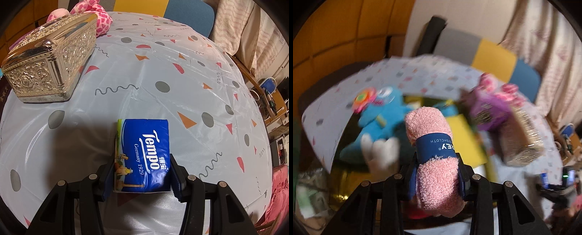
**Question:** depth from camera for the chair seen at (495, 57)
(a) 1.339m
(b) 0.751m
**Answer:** b

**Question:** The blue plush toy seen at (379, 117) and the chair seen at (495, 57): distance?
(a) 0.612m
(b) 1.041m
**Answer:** b

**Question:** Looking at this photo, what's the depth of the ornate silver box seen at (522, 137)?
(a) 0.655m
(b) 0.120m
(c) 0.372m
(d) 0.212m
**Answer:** d

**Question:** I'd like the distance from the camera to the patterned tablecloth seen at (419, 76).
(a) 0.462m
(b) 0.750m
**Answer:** a

